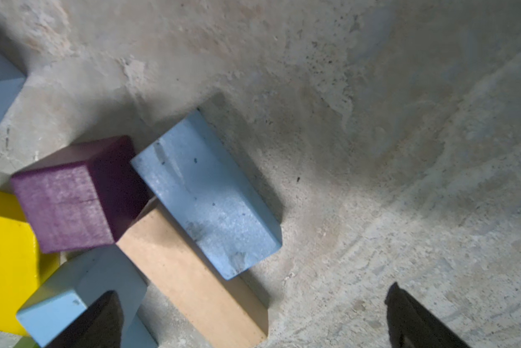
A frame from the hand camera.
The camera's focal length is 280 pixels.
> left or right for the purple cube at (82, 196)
left
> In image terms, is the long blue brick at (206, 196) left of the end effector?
yep
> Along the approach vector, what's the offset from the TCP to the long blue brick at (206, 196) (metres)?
0.025 metres
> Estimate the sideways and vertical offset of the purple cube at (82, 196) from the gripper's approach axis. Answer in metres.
left: 0.055 metres, up: 0.032 metres
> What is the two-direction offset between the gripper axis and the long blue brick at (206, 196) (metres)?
left: 0.016 metres, up: 0.024 metres
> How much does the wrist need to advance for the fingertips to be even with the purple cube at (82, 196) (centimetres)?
1.3 centimetres
